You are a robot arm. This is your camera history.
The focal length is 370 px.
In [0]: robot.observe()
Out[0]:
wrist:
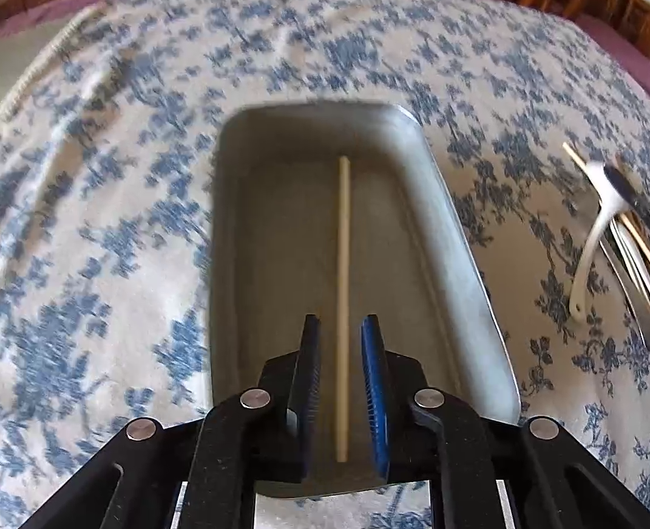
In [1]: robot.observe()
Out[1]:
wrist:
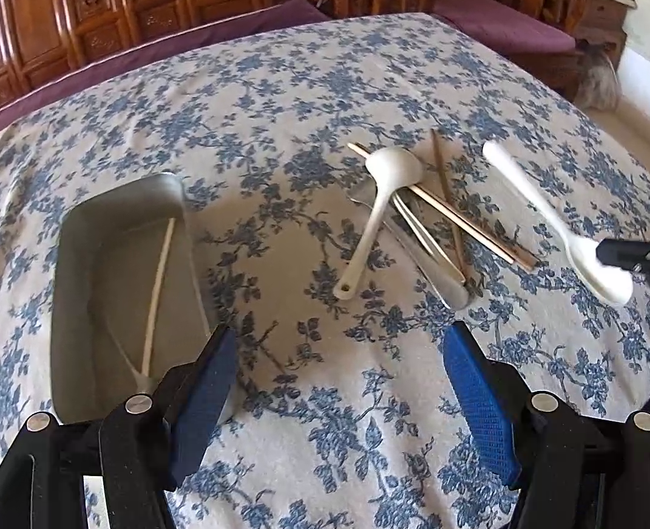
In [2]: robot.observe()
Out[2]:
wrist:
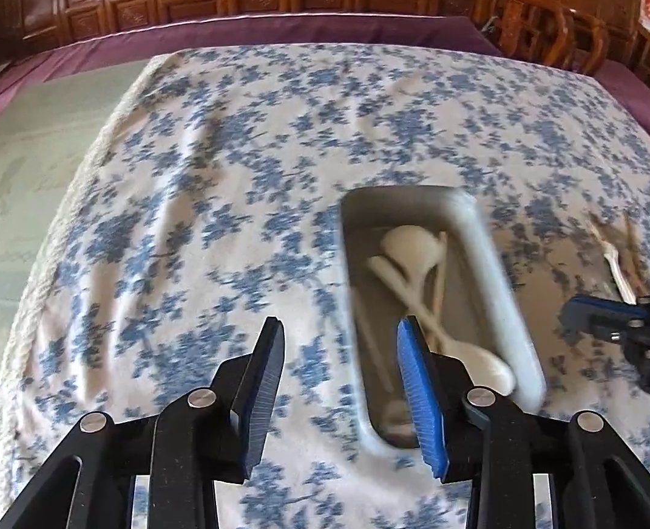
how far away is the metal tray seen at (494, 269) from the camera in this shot The depth is 10.7 inches.
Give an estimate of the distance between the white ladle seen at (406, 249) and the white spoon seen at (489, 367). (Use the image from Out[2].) About 4.8 inches, straight-line.
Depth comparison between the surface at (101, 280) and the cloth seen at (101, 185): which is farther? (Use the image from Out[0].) That's the cloth seen at (101, 185).
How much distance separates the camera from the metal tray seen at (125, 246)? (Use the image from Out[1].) 12.6 inches, roughly.
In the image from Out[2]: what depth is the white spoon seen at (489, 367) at Approximately 10.1 inches.
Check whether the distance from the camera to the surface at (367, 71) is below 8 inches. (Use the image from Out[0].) No
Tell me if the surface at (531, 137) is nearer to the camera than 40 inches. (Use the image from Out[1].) Yes
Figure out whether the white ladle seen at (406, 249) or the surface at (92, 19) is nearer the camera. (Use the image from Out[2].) Should be the white ladle seen at (406, 249).
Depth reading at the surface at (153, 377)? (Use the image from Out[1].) Close to 9.8 inches.
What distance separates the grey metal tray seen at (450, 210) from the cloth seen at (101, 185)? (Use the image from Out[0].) The distance is about 9.7 inches.
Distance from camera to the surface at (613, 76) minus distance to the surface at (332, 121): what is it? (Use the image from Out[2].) Close to 17.6 inches.
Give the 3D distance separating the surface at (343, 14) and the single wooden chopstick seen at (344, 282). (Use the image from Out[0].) ~15.3 inches
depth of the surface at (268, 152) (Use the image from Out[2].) About 16.3 inches from the camera.
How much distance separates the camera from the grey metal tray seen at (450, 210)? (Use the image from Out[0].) Maybe 7.2 inches.
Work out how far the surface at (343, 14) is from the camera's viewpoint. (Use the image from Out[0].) That's 16.2 inches.
